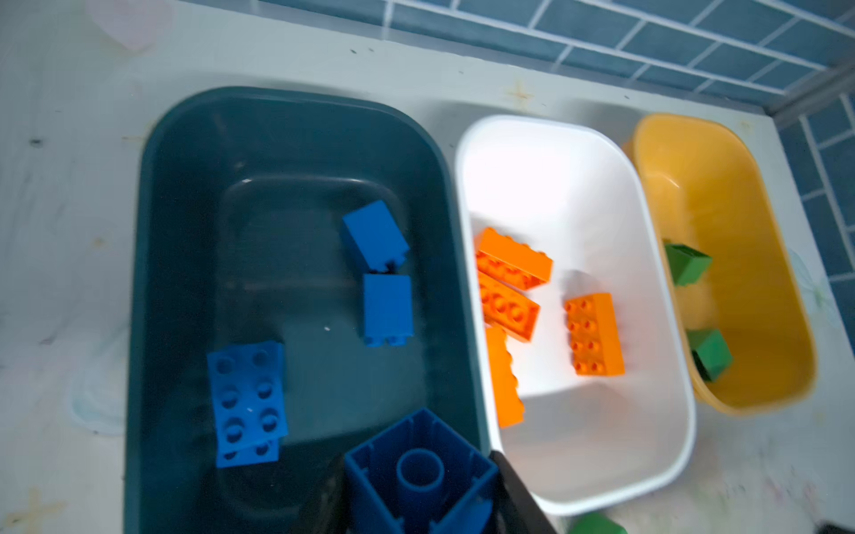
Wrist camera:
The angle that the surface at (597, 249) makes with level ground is 84 deg.
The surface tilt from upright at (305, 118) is 7 deg.
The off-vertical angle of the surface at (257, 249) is 89 deg.
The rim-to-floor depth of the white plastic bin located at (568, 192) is 0.063 m.
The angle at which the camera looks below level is 66 deg.
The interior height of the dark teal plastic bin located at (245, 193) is 0.063 m.
